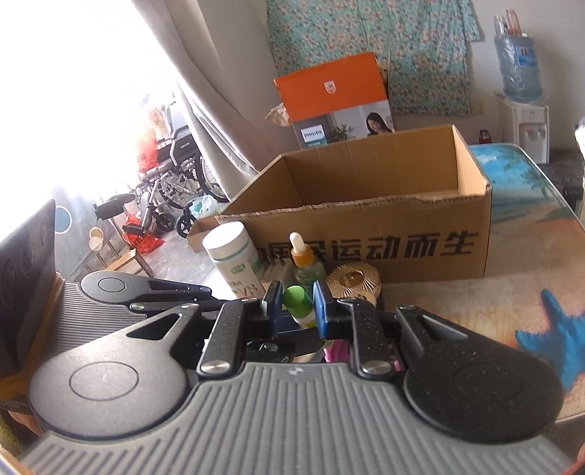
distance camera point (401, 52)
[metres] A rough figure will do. 1.35 m.
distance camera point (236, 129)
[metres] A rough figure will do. 1.42 m.
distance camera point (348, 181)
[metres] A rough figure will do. 0.49 m.
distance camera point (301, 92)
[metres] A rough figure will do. 1.08 m.
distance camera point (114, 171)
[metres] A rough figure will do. 2.01 m.
